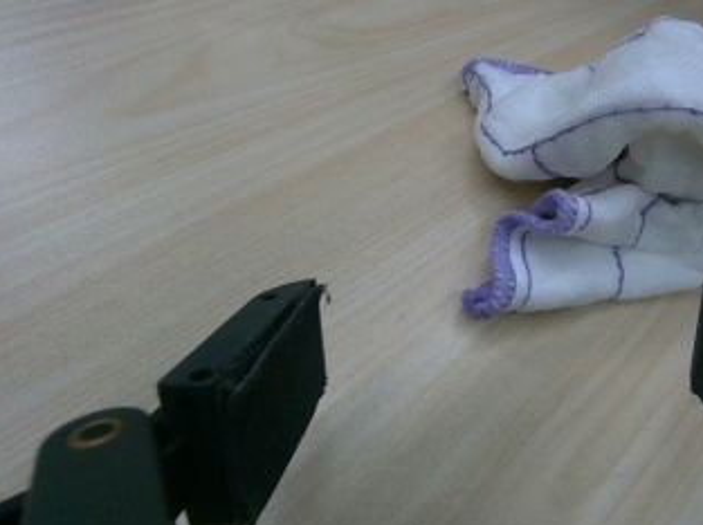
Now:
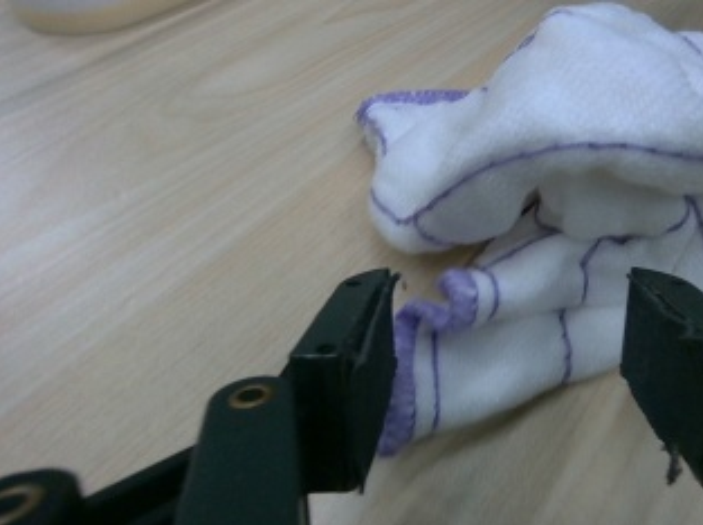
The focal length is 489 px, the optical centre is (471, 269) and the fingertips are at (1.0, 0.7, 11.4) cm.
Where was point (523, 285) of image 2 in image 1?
[608, 212]
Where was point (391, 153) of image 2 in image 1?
[504, 102]
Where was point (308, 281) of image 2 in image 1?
[417, 188]
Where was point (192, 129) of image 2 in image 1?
[316, 50]
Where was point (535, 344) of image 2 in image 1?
[599, 264]
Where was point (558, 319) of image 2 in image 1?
[613, 253]
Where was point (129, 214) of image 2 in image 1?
[267, 104]
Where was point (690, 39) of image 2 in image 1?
out of view
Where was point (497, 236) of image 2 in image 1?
[587, 177]
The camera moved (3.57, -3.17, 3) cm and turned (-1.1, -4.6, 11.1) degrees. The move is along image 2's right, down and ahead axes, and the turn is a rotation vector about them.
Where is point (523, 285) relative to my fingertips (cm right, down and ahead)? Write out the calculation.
In image 1: (608, 212)
Lens distortion: small
Without the rotation = (608, 212) rotated by (1.1, 4.6, -11.1) degrees = (637, 171)
Disparity in x = 637 − 523 = 114 px
Pixels from centre = 637 − 471 = 166 px
Depth = (focal length × move right − pixels from centre × move ahead) / disparity = (489 × 3.57 − 166 × 3) / 114 = (1745.73 − 498) / 114 = 1247.73 / 114 = 10.9 cm
Right of the camera = (x − centre x) × depth / focal length = (523 − 471) × 10.9 / 489 = 1.2 cm
Down from the camera = (y − centre y) × depth / focal length = (285 − 269) × 10.9 / 489 = 0.4 cm
From the fingertips = (right, down, depth) − fingertips = (1.2, 0.4, 10.9) − (1.0, 0.7, 11.4) = (0.2, -0.3, -0.5) cm
Between the fingers? yes
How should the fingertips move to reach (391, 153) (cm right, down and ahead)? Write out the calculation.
In image 1: (504, 102)
Lens distortion: small
Without the rotation = (504, 102) rotated by (1.1, 4.6, -11.1) degrees = (510, 83)
Disparity in x = 510 − 391 = 119 px
Pixels from centre = 510 − 471 = 39 px
Depth = (focal length × move right − pixels from centre × move ahead) / disparity = (489 × 3.57 − 39 × 3) / 119 = (1745.73 − 117) / 119 = 1628.73 / 119 = 13.7 cm
Right of the camera = (x − centre x) × depth / focal length = (391 − 471) × 13.7 / 489 = -2.2 cm
Down from the camera = (y − centre y) × depth / focal length = (153 − 269) × 13.7 / 489 = -3.2 cm
From the fingertips = (right, down, depth) − fingertips = (-2.2, -3.2, 13.7) − (1.0, 0.7, 11.4) = (-3.2, -3.9, 2.3) cm
Between the fingers? no
